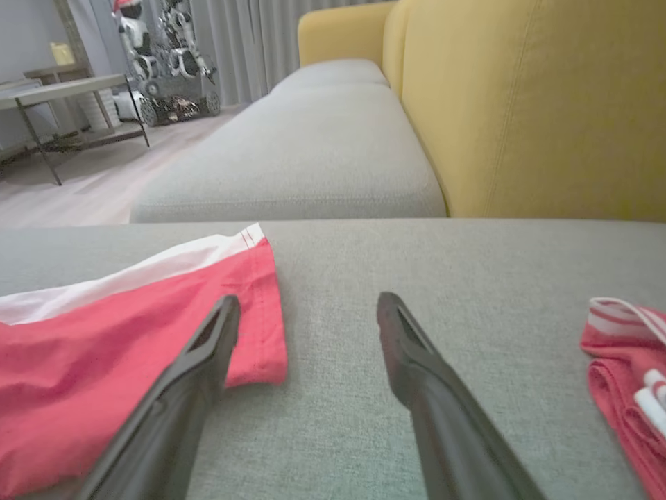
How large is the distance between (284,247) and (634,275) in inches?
11.19

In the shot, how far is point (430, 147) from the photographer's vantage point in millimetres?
745

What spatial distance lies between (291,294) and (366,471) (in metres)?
0.136

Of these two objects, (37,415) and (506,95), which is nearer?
(37,415)

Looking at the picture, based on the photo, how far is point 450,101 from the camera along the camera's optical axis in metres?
0.602

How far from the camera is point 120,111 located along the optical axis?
3.169m

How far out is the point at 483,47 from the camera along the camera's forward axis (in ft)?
1.518

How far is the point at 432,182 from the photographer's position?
58.5 cm

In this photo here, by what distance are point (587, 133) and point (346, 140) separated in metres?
0.393

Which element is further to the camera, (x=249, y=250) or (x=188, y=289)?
(x=249, y=250)

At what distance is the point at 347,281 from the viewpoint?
0.891ft

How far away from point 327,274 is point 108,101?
11.653 feet

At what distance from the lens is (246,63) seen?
11.169 feet

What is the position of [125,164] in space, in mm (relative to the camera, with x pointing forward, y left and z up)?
(2018, 1261, 525)

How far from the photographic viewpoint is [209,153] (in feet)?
2.295

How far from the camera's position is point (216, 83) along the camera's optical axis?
334.5 centimetres

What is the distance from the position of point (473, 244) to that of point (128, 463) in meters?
0.318

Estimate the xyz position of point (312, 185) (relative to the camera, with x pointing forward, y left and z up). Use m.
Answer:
(0.561, 0.034, 0.104)

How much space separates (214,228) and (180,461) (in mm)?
355

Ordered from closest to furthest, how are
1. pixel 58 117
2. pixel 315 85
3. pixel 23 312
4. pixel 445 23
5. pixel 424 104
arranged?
pixel 23 312
pixel 445 23
pixel 424 104
pixel 315 85
pixel 58 117

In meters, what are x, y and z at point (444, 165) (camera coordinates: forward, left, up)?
(0.623, -0.191, 0.145)

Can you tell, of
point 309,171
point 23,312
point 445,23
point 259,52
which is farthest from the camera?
point 259,52

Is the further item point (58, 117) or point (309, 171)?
point (58, 117)
